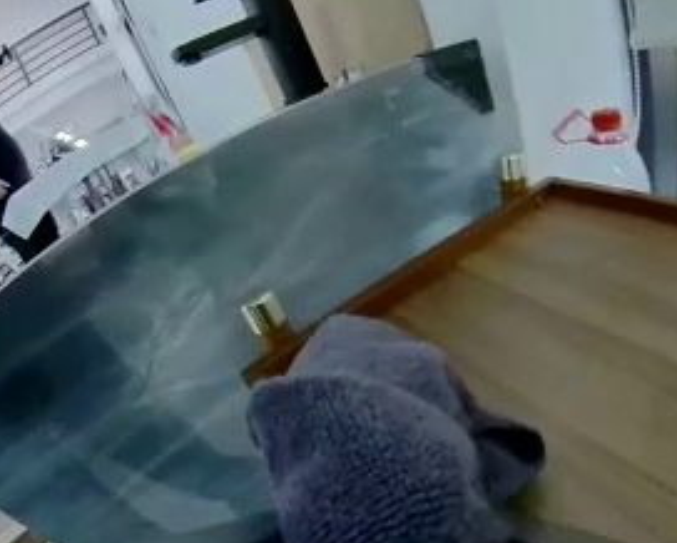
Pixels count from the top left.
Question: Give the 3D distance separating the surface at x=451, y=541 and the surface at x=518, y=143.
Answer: 36.8 cm

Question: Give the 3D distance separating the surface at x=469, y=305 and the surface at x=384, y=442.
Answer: 16.1 cm

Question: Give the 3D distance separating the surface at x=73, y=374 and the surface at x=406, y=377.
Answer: 22.3 cm

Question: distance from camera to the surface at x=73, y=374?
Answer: 21.4 cm

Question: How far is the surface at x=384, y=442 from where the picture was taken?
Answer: 7.5 cm

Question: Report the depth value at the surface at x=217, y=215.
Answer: 23.4 cm

